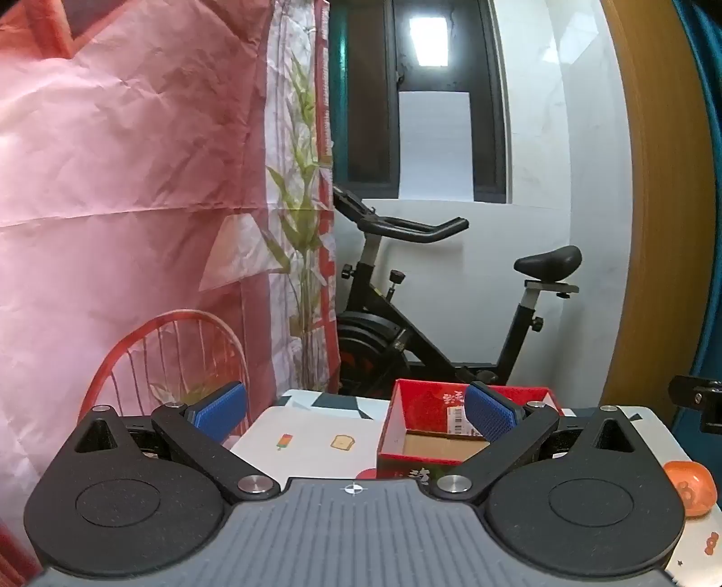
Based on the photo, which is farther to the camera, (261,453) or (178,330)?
(261,453)

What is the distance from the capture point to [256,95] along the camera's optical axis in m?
0.548

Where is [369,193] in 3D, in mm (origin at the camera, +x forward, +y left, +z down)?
(1455, -67, -489)

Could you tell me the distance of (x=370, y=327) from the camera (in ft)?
3.820

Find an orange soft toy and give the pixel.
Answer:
(690, 490)

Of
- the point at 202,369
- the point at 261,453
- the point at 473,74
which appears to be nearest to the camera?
the point at 202,369

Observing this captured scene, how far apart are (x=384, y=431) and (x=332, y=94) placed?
1.602 m

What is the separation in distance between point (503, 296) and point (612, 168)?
69.8cm

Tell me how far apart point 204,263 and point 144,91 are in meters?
0.275

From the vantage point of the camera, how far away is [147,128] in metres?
0.322

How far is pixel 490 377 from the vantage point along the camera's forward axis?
0.940m

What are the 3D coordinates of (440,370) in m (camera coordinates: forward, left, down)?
(1.149, -0.304, 0.237)

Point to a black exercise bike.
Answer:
(406, 316)

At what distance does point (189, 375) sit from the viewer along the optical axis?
0.459 meters

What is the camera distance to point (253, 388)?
2.175 feet

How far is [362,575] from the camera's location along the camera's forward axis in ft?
0.121

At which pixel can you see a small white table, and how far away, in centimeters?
(307,447), 60.1 centimeters

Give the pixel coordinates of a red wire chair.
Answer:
(166, 357)

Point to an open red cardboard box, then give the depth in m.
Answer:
(433, 434), 0.615 m

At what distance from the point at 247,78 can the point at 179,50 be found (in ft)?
0.643

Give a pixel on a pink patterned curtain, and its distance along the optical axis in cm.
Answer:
(135, 180), 32.4 cm

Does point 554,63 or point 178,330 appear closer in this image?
point 178,330

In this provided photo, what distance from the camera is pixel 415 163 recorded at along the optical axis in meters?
1.392
